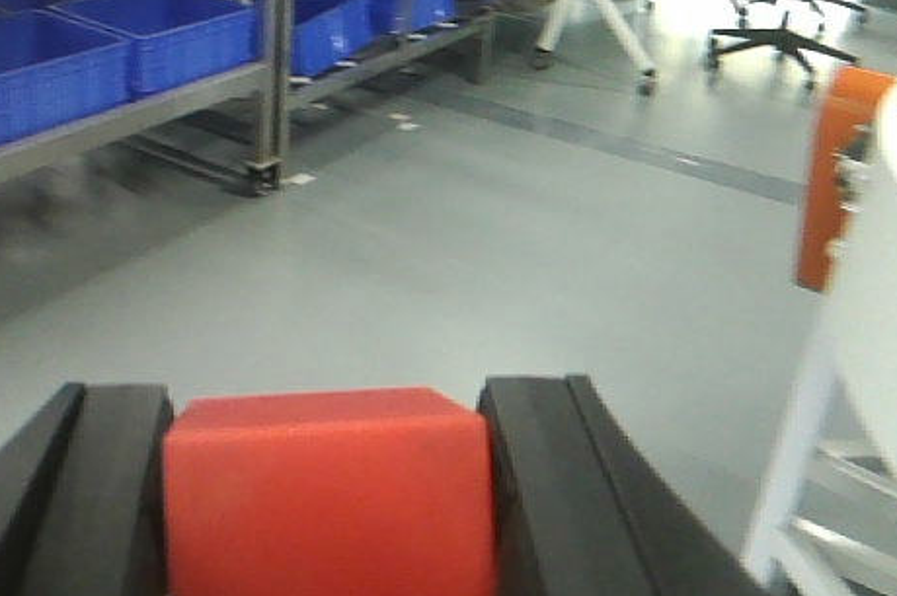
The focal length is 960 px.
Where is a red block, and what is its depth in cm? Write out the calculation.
Pixel: (330, 515)
Opposite edges: (171, 565), (492, 546)
Size in pixels = √((492 - 171)² + (565 - 546)²) = 322 px
Actual size ≈ 3.2 cm
Distance from the camera = focal length · actual size / size in pixels = 960 · 3.2 / 322 = 9.5 cm
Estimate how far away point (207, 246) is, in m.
2.42
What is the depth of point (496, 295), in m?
2.29
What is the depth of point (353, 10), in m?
3.04
